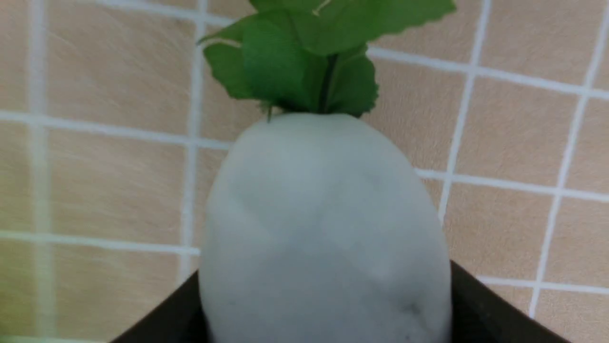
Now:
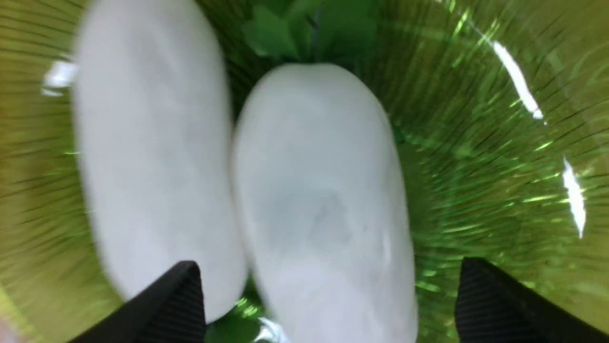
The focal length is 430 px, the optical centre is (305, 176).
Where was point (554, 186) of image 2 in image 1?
out of view
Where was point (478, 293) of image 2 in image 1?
on the gripper
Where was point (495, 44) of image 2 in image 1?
out of view
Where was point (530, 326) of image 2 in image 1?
on the gripper
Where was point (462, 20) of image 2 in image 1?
out of view
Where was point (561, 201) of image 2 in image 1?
out of view
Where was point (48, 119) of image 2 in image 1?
out of view
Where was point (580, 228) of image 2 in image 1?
out of view
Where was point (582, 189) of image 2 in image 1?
out of view
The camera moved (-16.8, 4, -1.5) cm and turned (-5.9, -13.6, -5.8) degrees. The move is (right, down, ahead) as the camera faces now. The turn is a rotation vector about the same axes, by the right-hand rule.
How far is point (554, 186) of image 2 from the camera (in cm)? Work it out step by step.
Same point in image 1: out of view, so can't triangulate
Depth ≈ 16.5 cm
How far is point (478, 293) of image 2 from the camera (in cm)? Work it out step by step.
Same point in image 1: it moves with the camera, so can't triangulate
Depth ≈ 11.9 cm
